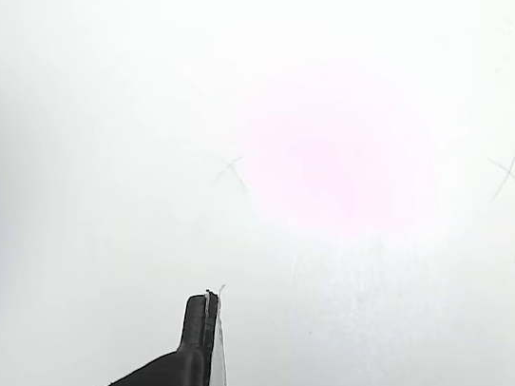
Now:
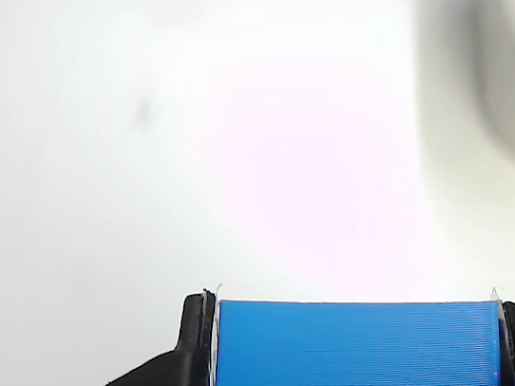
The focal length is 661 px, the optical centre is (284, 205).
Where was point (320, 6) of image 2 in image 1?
out of view
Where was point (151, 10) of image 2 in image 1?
out of view
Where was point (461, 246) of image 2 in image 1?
out of view
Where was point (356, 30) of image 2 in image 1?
out of view
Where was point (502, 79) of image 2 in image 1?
out of view
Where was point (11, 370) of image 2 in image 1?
out of view
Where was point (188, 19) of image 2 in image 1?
out of view
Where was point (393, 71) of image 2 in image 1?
out of view
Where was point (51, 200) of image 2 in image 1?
out of view
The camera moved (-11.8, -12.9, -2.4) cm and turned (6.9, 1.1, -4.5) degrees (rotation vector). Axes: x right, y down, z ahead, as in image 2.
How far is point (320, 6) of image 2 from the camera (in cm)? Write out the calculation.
In image 1: out of view, so can't triangulate
Estimated depth: about 40.9 cm
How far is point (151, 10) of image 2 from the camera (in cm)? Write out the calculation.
In image 1: out of view, so can't triangulate
Estimated depth: about 40.8 cm
